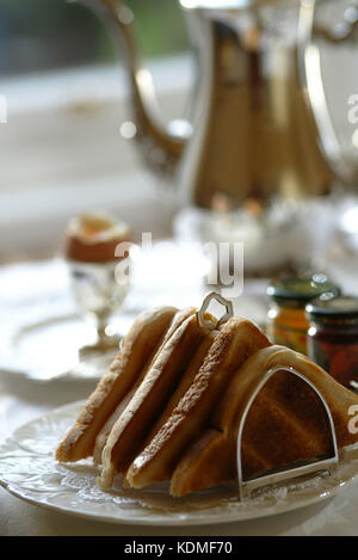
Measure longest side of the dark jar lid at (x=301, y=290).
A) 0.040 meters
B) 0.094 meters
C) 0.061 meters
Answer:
A
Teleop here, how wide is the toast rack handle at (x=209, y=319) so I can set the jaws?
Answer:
0.018 meters.
